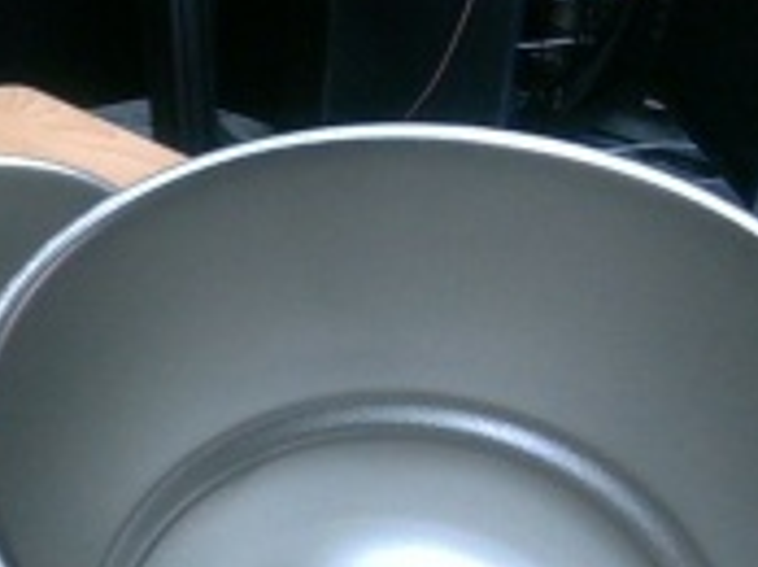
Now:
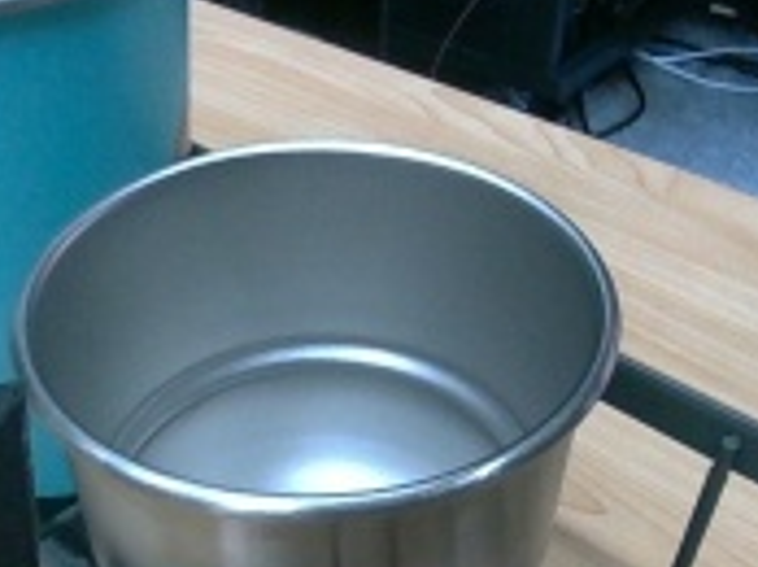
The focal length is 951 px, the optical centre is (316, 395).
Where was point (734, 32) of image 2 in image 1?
[665, 127]
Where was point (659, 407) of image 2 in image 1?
out of view
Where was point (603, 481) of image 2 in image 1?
out of view
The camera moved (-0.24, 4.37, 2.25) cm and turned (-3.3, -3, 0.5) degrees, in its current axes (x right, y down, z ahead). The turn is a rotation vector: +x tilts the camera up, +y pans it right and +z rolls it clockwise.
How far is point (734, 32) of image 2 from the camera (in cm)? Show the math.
Match in image 1: (665, 127)
Lens distortion: small
Corrected for the turn = (665, 127) rotated by (3.3, 3, -0.5) degrees = (727, 57)
Parallax in y = 57 - 32 = 25 px
Pixels from centre = 57 - 395 = -338 px
Depth = (focal length × move down - pixels from centre × move ahead) / parallax = (951 × 4.37 - (-338) × 2.25) / 25 = (4155.87 - (-760.5)) / 25 = 4916.37 / 25 = 196.7 cm
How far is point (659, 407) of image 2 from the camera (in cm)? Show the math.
Match in image 1: out of view, so can't triangulate
Depth ≈ 15.4 cm
